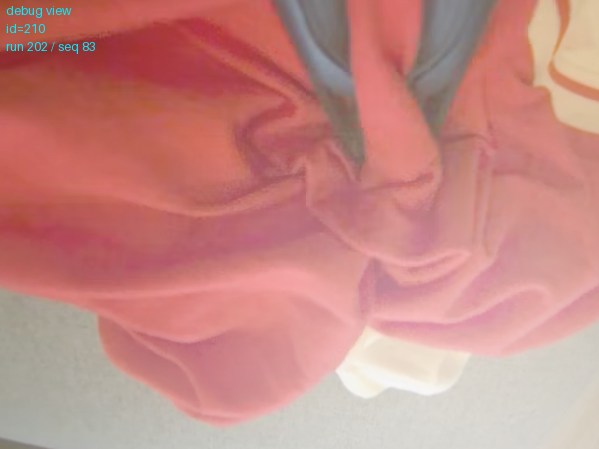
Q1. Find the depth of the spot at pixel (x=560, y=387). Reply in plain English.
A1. The spot at pixel (x=560, y=387) sits about 17.6 cm away.

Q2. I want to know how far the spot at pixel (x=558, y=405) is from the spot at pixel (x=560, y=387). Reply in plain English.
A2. roughly 1.1 cm

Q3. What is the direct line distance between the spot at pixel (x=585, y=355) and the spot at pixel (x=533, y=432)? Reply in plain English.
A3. Around 5.3 cm.

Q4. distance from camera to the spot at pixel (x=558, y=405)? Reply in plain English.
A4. I'd estimate 18.1 cm.

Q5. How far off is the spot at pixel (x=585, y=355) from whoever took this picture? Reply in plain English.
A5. I'd estimate 16.5 cm.

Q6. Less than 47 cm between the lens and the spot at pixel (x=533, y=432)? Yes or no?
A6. Yes.

